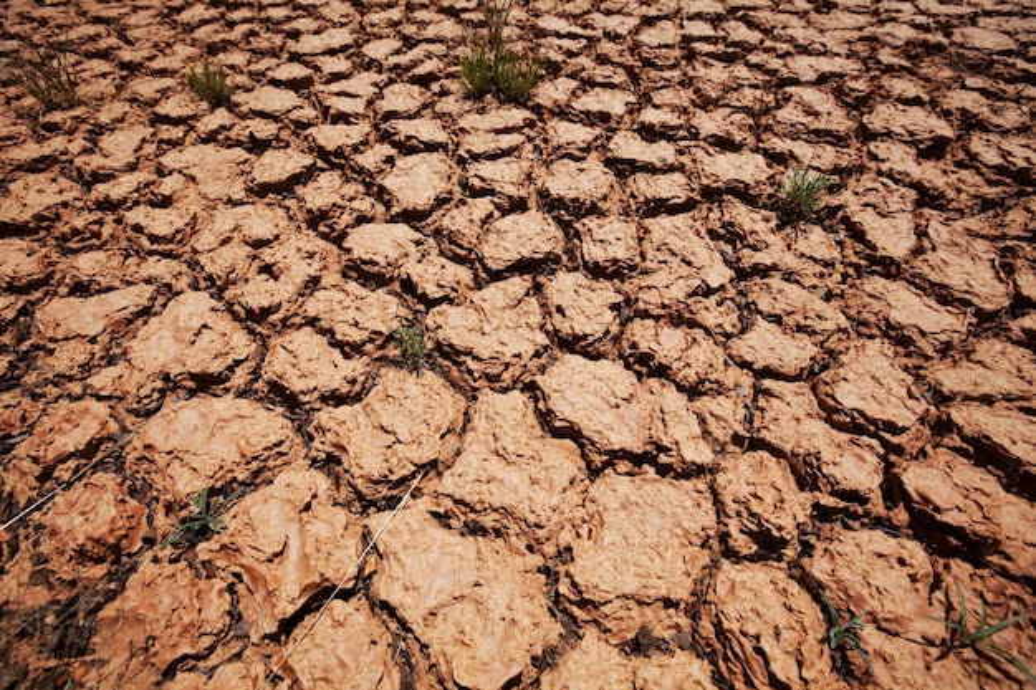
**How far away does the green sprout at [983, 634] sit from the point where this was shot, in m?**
roughly 0.374 m

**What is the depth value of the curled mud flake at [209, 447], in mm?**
roughly 464 mm

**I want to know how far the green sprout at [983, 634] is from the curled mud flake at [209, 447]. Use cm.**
roughly 57.7 cm

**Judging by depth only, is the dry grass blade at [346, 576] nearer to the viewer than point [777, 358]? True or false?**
true

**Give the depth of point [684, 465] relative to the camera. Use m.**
roughly 0.464 m

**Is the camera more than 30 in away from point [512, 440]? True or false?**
false

